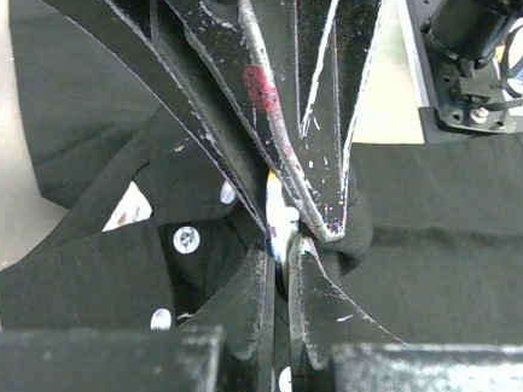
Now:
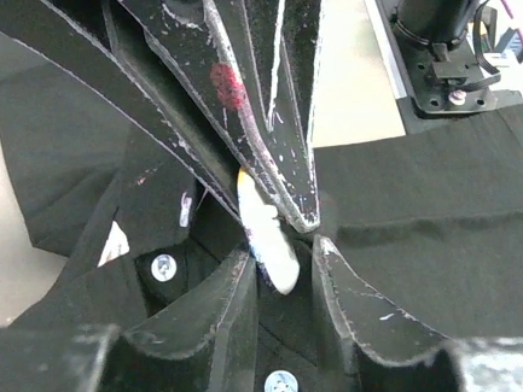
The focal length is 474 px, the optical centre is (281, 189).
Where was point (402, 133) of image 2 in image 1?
[421, 141]
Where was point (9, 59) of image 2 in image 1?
[36, 1]
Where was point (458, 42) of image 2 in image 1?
[485, 62]
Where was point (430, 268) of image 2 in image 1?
[436, 276]
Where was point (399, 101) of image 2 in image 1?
[421, 110]
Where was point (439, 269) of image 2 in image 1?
[444, 279]
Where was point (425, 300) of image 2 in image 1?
[428, 307]
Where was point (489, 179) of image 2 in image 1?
[501, 198]
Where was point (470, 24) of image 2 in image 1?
[500, 47]
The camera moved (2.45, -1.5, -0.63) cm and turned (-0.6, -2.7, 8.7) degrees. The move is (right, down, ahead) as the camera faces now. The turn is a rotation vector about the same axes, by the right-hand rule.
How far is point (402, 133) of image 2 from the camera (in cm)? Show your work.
Same point in image 1: (421, 141)
Lens distortion: small
With the camera's turn undone = (421, 141) rotated by (0.6, 2.7, -8.7) degrees = (436, 113)
Disparity in x = 436 - 402 = 34 px
Pixels from centre = 436 - 281 = 155 px
Depth = (focal length · move right - pixels from centre · move ahead) / disparity = (474 · 2.45 - 155 · (-0.63)) / 34 = (1161.3 - (-97.65)) / 34 = 1258.95 / 34 = 37.0 cm
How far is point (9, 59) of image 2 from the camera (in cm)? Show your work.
Same point in image 1: (36, 1)
Lens distortion: small
With the camera's turn undone = (36, 1) rotated by (0.6, 2.7, -8.7) degrees = (38, 37)
Disparity in x = 38 - 9 = 29 px
Pixels from centre = 38 - 281 = -243 px
Depth = (focal length · move right - pixels from centre · move ahead) / disparity = (474 · 2.45 - (-243) · (-0.63)) / 29 = (1161.3 - 153.09) / 29 = 1008.21 / 29 = 34.8 cm
